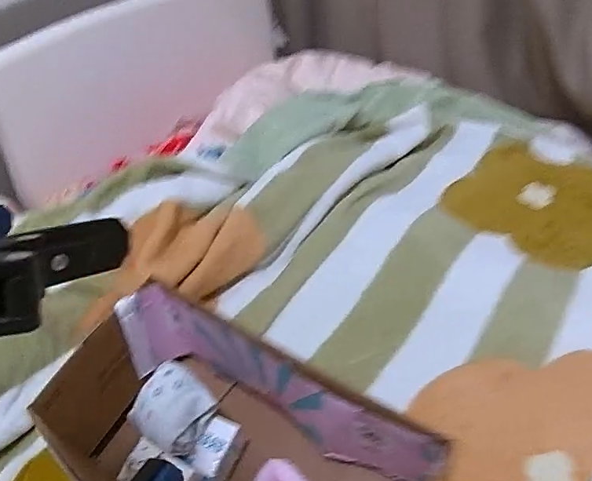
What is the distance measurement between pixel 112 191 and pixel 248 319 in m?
0.245

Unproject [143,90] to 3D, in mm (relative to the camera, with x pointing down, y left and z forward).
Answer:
(-307, 313, 908)

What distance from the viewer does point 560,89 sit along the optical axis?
0.788 meters

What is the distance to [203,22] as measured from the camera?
948mm

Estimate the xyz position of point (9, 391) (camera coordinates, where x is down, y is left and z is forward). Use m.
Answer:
(0.145, 0.325, 0.445)

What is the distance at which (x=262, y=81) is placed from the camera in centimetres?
87.8

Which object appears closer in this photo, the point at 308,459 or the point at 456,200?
the point at 308,459

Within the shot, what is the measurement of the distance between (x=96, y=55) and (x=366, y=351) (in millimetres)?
742

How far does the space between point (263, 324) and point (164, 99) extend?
2.056 feet

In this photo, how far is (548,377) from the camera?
0.390 meters

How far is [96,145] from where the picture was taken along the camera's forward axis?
2.868 ft

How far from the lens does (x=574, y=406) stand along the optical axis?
1.176 ft

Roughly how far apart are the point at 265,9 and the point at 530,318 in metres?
0.923

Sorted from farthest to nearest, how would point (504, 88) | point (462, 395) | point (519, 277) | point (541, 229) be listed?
point (504, 88) > point (541, 229) > point (519, 277) > point (462, 395)

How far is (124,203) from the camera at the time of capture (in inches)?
22.60

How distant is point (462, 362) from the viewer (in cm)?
42.8

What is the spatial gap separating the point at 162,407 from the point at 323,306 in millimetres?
220

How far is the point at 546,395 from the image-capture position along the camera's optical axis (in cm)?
37.4

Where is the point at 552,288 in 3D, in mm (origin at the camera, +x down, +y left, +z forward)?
(46, -281, 476)

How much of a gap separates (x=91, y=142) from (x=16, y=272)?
0.853 metres

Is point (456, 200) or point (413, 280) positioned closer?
point (413, 280)

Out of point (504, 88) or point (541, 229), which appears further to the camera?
point (504, 88)

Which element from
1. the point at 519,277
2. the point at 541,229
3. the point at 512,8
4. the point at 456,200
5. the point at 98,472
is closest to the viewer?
the point at 98,472
